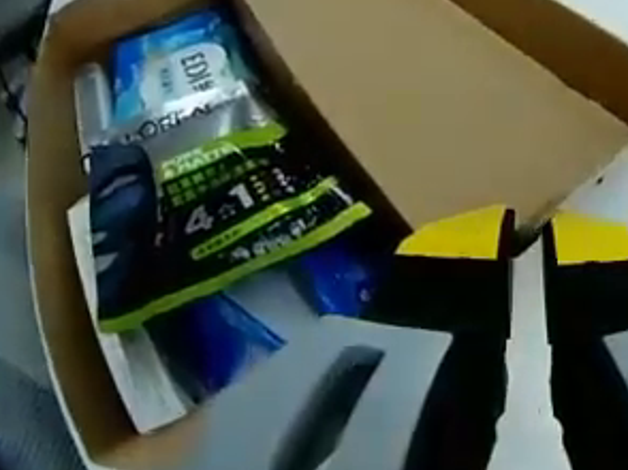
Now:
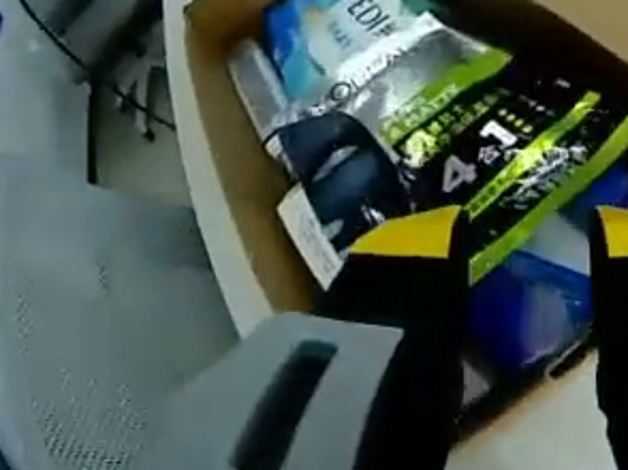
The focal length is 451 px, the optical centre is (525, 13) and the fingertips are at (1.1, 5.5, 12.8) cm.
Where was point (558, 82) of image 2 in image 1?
[305, 164]
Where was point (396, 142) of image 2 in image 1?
[165, 181]
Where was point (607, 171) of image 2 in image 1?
[315, 248]
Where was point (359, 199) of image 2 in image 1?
[124, 220]
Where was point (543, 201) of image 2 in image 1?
[250, 261]
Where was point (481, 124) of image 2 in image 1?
[233, 185]
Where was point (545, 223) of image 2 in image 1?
[248, 278]
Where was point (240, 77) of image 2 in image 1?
[80, 96]
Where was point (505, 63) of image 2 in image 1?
[278, 137]
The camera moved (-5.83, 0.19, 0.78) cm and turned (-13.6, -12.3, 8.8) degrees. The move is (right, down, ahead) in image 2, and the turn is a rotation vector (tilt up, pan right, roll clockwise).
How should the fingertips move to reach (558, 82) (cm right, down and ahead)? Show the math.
Same point in image 1: (305, 164)
Lens distortion: too large to triangulate
Depth ≈ 18.7 cm
Right of the camera = (x - centre x) · depth / focal length = (558 - 525) · 18.7 / 451 = 1.4 cm
Down from the camera = (y - centre y) · depth / focal length = (82 - 13) · 18.7 / 451 = 2.9 cm
From the fingertips = (right, down, depth) - fingertips = (1.4, 2.9, 18.7) - (1.1, 5.5, 12.8) = (0.3, -2.6, 5.9) cm
If I closed now, would that point be between the fingertips? no
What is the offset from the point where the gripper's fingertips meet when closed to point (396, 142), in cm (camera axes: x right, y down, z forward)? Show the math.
Same point in image 1: (165, 181)
Lens distortion: too large to triangulate
Depth ≈ 17.7 cm
Right of the camera ≈ -5.4 cm
Down from the camera ≈ 5.4 cm
From the fingertips = (right, down, depth) - fingertips = (-5.4, 5.4, 17.7) - (1.1, 5.5, 12.8) = (-6.5, -0.1, 4.9) cm
If I closed now, would that point be between the fingertips? no
